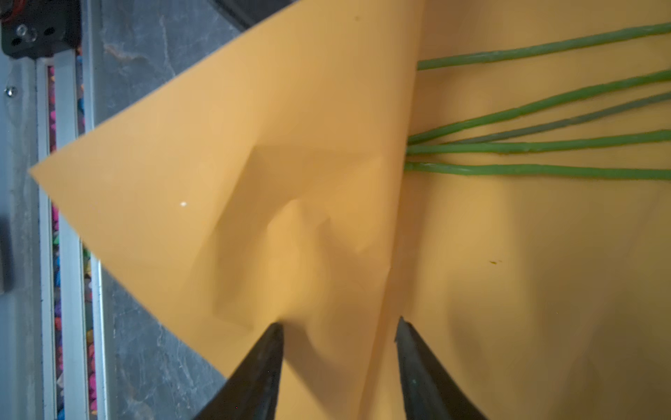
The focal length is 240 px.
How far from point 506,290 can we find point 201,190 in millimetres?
175

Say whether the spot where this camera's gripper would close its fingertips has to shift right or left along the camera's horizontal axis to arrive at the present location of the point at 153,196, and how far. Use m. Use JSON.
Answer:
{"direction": "left", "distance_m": 0.065}

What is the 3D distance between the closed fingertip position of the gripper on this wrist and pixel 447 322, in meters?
0.09

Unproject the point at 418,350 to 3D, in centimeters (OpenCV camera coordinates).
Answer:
(2.6, 4.4, 7.6)

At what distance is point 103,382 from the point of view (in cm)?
18.1

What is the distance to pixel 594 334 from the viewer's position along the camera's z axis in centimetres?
13.9

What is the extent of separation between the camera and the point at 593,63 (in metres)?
0.15

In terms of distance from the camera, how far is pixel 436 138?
16.1 centimetres

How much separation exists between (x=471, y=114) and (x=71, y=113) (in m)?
0.33

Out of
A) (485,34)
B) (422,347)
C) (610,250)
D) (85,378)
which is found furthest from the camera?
(85,378)

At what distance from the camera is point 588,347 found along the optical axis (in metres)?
0.14

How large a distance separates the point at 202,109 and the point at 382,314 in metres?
0.15

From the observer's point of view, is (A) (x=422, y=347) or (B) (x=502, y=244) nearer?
(A) (x=422, y=347)

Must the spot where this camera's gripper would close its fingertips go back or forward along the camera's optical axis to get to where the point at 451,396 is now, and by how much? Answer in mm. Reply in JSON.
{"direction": "back", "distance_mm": 34}

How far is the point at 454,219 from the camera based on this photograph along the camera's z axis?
0.15 meters

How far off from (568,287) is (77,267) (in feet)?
1.19

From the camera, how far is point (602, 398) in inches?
5.36

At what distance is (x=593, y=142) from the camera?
0.481ft

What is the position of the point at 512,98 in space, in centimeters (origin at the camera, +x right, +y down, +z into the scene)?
(11.6, -6.5, 15.7)

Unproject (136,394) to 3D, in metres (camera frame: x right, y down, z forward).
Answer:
(-0.150, 0.134, 0.175)

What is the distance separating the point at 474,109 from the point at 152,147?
7.11 inches

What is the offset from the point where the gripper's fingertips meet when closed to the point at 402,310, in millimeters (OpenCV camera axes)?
(43, 16, 60)

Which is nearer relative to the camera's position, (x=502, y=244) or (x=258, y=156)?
(x=258, y=156)

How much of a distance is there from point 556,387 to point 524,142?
0.459 ft

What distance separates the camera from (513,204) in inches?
5.95

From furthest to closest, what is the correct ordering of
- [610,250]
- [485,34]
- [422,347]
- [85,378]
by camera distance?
[85,378] → [485,34] → [610,250] → [422,347]

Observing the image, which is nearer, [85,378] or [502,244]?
[502,244]
